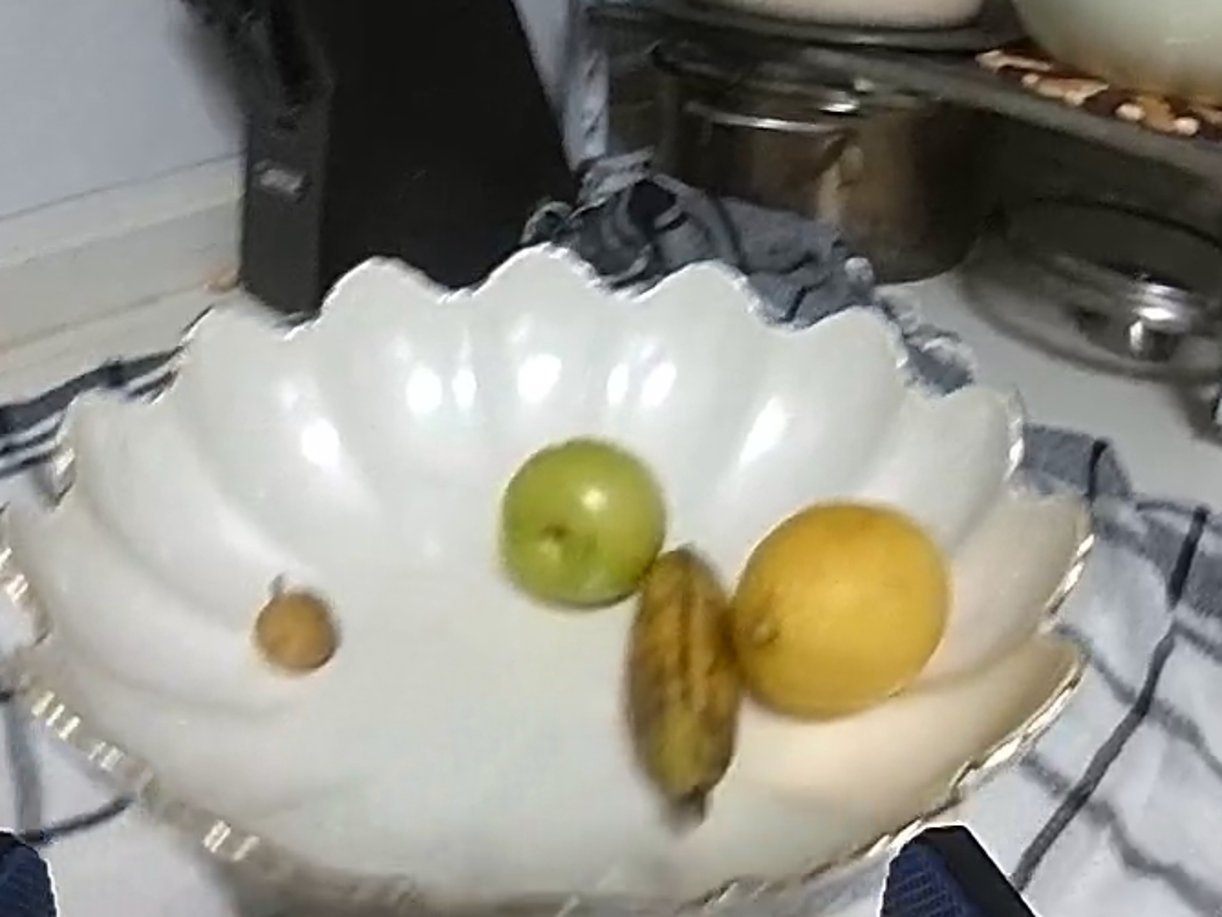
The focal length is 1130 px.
[request] Assuming grippers parked at each side edge of the image and the closer one picks things up, will the right gripper pick up the yellow lemon?
[reply] yes
[request] Pick the item nearer the photo's left edge: the green apple or the small brown fruit at pixel (297, 628)?
[reply] the small brown fruit
[request] A curtain drawn sideways across the camera's view hides the green apple sooner than the small brown fruit at pixel (297, 628). Was it drawn from the right or left?
[reply] right
[request] Say someone nudges the yellow lemon straight toward the middle of the picture. Would it slide right or left?
[reply] left
[request] If I pad the canvas so the white scalloped bowl at pixel (375, 399) ends up centred, which side needs no padding, right or left?
[reply] right
